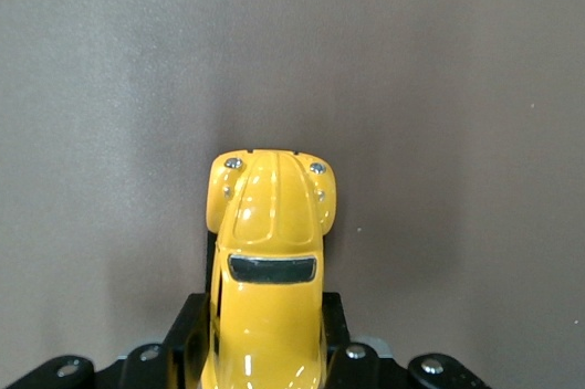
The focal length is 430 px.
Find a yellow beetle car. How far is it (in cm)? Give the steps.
Pixel: (270, 212)
Edge pixels: (211, 280), (322, 284)
Apparent span = sqrt((322 - 211)**2 + (284 - 280)**2) = 111 px
Real span ~ 3.7 cm
Depth = focal length * real span / apparent span = 430 * 3.7 / 111 = 14.3 cm
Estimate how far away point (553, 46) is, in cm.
18.8
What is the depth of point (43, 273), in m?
0.17
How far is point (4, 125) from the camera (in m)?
0.16
